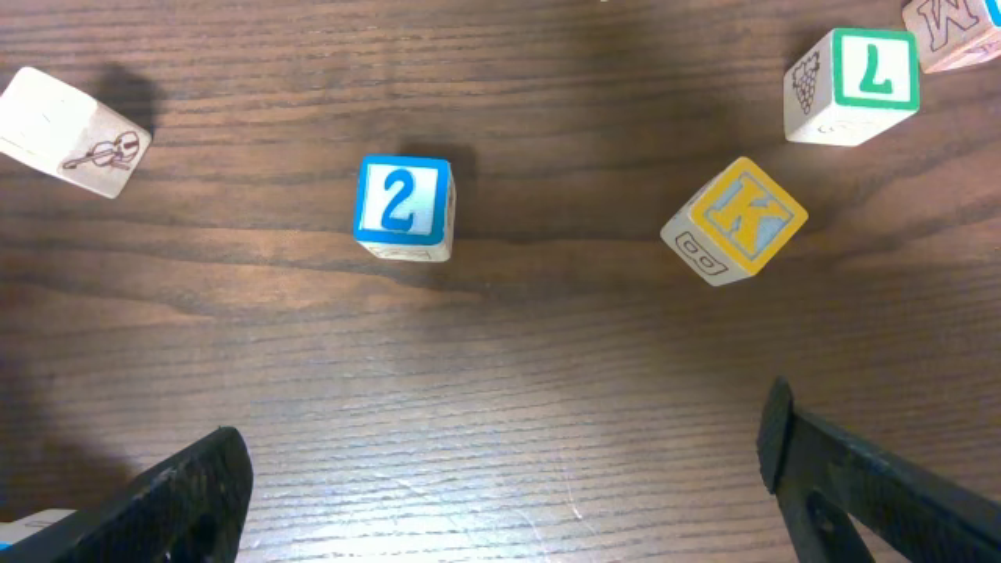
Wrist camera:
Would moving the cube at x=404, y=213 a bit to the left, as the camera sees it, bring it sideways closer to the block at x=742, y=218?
no
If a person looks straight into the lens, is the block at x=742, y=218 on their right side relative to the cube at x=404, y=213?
no
